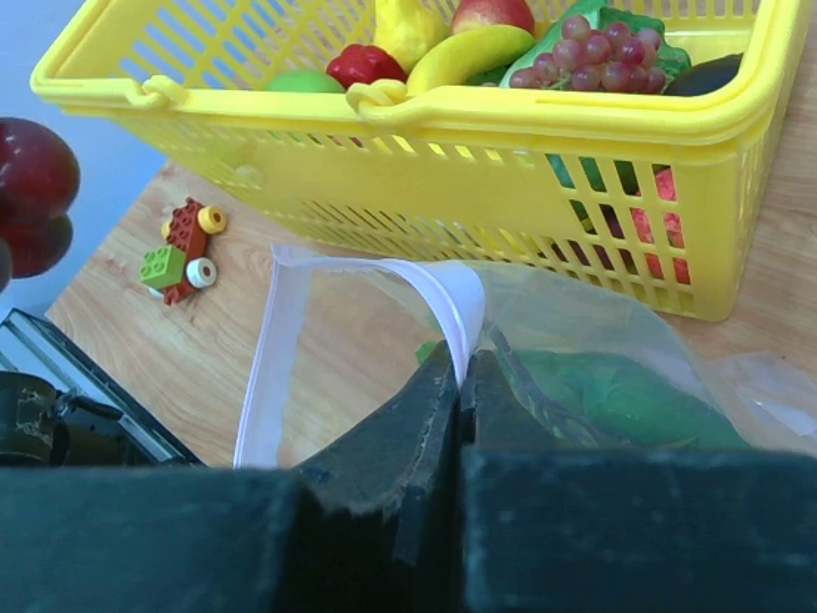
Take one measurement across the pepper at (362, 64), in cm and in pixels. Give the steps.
True size ≈ 5.9 cm
Edge pixels: (326, 70), (395, 60)
Apparent size = √((395 - 326)² + (70 - 60)²) = 70 px
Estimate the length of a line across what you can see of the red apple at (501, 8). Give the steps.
True size ≈ 6.2 cm
Edge pixels: (457, 8), (529, 8)
Apparent size = 529 - 457 = 72 px
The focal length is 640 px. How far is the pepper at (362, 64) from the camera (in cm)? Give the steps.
Depth = focal length · true size / apparent size = 640 · 5.9 / 70 = 53.9 cm
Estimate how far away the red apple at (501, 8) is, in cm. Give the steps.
Depth = focal length · true size / apparent size = 640 · 6.2 / 72 = 55.1 cm
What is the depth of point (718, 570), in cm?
3.0
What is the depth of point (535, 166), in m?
0.278
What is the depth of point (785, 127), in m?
0.455
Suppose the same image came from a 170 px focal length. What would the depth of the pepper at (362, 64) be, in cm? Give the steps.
Depth = focal length · true size / apparent size = 170 · 5.9 / 70 = 14.3 cm
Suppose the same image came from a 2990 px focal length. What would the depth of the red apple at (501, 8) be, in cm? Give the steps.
Depth = focal length · true size / apparent size = 2990 · 6.2 / 72 = 257.5 cm
